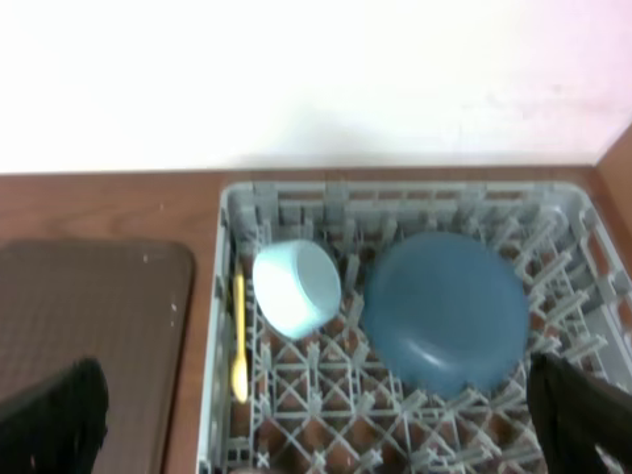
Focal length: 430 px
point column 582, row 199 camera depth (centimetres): 57
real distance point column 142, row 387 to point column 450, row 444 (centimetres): 36
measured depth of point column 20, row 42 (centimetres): 49
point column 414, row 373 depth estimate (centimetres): 46
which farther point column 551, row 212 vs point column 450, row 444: point column 551, row 212
